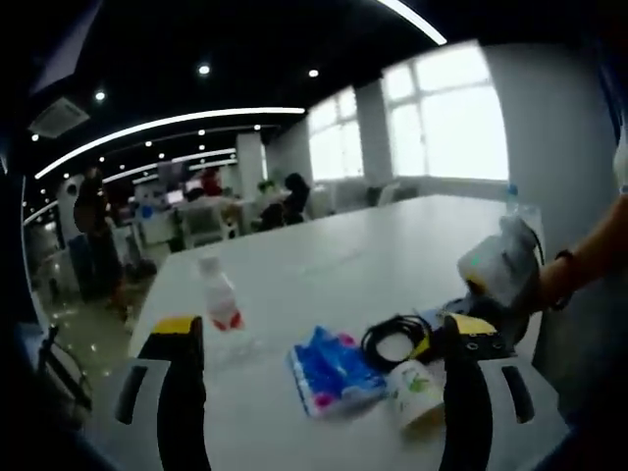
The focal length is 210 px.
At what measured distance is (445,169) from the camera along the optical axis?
7.226 feet

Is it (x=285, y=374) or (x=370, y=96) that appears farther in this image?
(x=370, y=96)

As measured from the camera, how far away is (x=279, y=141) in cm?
564.6

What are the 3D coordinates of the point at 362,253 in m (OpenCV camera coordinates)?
(0.131, 0.079, 0.670)

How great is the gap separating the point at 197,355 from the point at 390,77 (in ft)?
11.304

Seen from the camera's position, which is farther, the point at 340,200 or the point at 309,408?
the point at 340,200

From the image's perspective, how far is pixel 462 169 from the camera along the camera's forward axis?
200.1cm

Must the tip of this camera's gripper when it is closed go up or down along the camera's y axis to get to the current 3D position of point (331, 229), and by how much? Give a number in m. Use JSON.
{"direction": "up", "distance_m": 0.053}

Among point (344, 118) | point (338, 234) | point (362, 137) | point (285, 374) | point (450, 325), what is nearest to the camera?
point (450, 325)

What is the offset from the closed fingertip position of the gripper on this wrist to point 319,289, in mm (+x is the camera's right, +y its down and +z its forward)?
(-4, 93, 357)

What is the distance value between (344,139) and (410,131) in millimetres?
1421

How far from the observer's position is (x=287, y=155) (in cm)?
544.5

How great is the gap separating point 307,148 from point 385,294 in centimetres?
469.4

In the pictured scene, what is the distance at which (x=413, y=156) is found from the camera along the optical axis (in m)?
2.553

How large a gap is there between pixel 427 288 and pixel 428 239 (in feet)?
1.169

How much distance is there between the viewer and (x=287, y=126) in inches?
201.66

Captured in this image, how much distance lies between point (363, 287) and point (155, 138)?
17.418ft

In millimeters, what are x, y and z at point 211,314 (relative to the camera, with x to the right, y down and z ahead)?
(-158, 121, 250)

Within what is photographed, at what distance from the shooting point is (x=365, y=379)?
21.2 cm

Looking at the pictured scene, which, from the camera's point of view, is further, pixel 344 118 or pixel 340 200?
pixel 344 118

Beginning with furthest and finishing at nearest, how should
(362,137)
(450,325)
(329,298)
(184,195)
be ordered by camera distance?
1. (362,137)
2. (184,195)
3. (329,298)
4. (450,325)

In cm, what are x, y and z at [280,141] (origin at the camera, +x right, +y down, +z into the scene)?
(-122.7, -255.3, 561.5)

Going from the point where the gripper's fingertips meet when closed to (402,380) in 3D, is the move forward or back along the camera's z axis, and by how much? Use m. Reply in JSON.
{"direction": "forward", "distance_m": 0.045}

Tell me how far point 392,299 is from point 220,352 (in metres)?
0.350

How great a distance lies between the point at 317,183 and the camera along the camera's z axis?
4600 mm

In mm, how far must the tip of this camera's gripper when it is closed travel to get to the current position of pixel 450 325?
81

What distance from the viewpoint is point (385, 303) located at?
1.287ft
